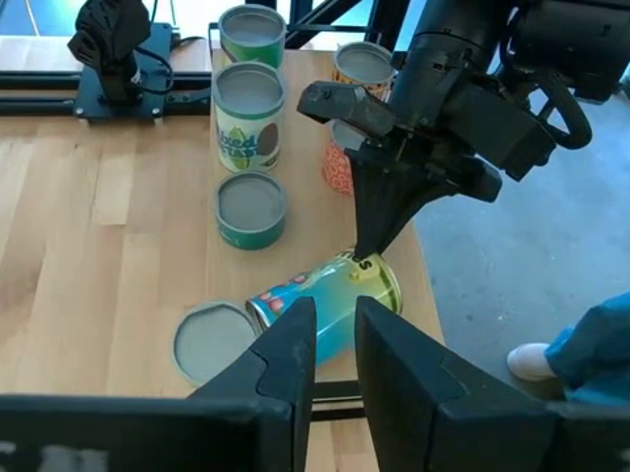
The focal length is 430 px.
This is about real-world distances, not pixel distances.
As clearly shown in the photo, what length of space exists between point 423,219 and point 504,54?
1.231m

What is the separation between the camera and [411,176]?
295 millimetres

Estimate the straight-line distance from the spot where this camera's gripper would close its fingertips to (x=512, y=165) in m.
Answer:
0.205

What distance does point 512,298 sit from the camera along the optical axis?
1.382 meters

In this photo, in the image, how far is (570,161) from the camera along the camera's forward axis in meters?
1.739

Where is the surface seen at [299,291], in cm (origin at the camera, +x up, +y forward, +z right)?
(-4.1, 31.1, -1.2)

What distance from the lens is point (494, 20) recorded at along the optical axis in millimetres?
283

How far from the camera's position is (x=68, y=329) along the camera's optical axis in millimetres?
462

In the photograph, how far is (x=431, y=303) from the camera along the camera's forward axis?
0.381 m

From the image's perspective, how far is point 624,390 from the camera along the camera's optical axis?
983mm

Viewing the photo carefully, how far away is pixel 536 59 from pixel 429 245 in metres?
1.200

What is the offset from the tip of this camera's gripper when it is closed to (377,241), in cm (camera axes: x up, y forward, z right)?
(1.6, 20.6, 4.1)

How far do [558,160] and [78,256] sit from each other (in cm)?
178.4

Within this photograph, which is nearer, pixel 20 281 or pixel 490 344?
pixel 20 281

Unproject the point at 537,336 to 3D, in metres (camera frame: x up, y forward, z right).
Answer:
(-0.308, 1.327, 0.678)

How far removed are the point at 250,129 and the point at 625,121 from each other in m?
2.134

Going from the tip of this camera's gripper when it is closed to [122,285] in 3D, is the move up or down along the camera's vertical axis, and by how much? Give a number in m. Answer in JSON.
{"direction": "down", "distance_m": 0.039}

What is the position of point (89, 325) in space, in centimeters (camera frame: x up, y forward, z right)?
(-10.3, 46.8, -25.7)

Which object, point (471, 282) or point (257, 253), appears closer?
point (257, 253)

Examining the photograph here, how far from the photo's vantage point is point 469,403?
0.058 meters

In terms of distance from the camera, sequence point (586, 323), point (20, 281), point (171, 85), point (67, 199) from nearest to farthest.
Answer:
point (20, 281)
point (67, 199)
point (171, 85)
point (586, 323)

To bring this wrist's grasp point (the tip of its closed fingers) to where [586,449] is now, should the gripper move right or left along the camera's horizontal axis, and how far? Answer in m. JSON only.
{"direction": "right", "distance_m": 0.019}

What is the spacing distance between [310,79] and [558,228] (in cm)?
137.0

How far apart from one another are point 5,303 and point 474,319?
47.95 inches

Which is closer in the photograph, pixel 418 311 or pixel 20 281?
pixel 418 311

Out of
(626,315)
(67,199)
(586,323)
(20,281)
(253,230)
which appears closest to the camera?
(253,230)

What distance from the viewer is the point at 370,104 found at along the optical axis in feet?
0.804
